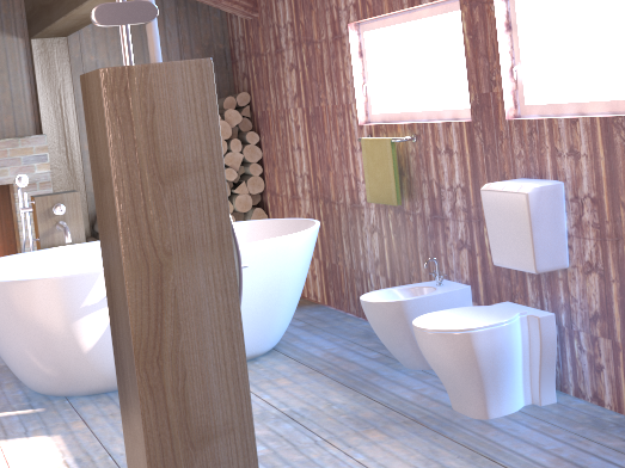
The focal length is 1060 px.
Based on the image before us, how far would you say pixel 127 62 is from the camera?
2.56 metres

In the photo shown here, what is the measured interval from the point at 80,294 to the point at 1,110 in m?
2.87

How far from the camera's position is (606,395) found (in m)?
4.30

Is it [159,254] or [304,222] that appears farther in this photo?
[304,222]

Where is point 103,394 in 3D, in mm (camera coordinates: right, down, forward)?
(-1043, 798, 5317)

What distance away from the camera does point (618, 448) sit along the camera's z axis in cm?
388

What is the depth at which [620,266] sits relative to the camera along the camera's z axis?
13.4ft

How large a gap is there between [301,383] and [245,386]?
8.93 feet

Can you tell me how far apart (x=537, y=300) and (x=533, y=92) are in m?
0.91

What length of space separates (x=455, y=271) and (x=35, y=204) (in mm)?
2488

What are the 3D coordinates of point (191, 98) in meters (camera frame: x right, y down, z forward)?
(-0.27, -0.30, 2.34)

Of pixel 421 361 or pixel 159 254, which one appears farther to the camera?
pixel 421 361

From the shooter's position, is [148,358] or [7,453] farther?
[7,453]

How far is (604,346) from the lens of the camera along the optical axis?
427cm

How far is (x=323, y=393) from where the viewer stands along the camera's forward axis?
494 cm

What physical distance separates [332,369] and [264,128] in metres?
2.69

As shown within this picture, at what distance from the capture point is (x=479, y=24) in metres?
4.71

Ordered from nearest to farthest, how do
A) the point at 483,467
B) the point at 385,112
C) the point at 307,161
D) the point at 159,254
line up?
the point at 159,254 → the point at 483,467 → the point at 385,112 → the point at 307,161

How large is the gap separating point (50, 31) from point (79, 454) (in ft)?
11.3

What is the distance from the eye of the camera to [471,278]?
5155mm

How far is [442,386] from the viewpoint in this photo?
15.9ft

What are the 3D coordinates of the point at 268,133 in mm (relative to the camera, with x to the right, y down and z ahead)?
(-315, -721, 7521)

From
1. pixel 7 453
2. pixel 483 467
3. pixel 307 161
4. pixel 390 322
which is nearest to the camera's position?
pixel 483 467
